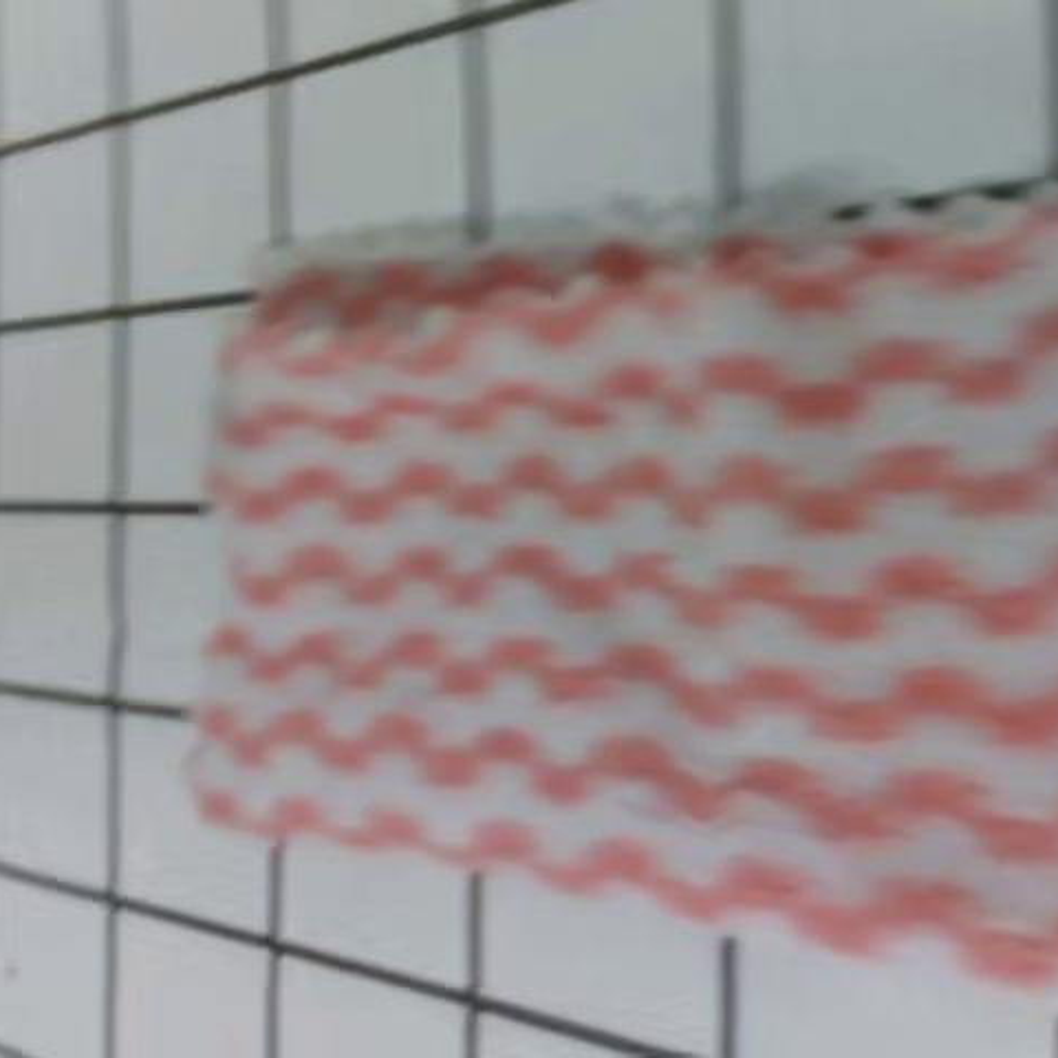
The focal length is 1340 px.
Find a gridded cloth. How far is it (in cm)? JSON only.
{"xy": [783, 560], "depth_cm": 18.4}
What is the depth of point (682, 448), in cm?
19.1
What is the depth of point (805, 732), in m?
0.182
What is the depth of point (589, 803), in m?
0.196
